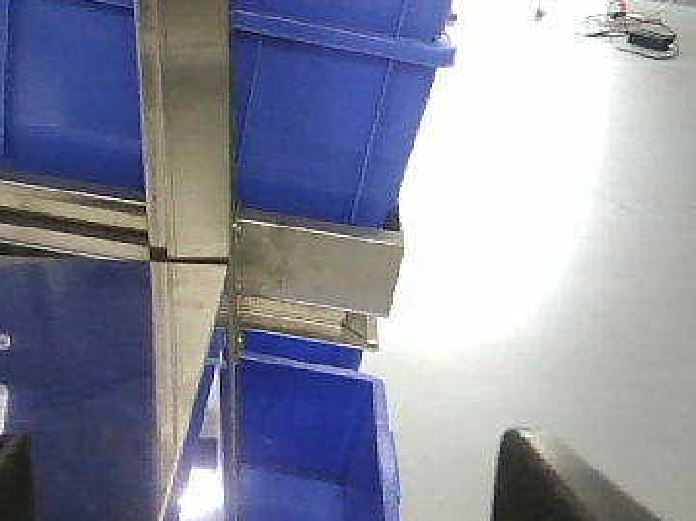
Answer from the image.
How far off is the surface at (329,485) from whoever took this picture, in centimetres? Leave out the unit. 136
Which of the two, the surface at (265,520) or the surface at (642,407), is further from the camera? surface at (642,407)
Can you tell if the surface at (212,308) is closer to the camera than the surface at (586,364)? yes
How far from the camera would you say the surface at (123,354) is, in centimetres? Leave out the unit. 59
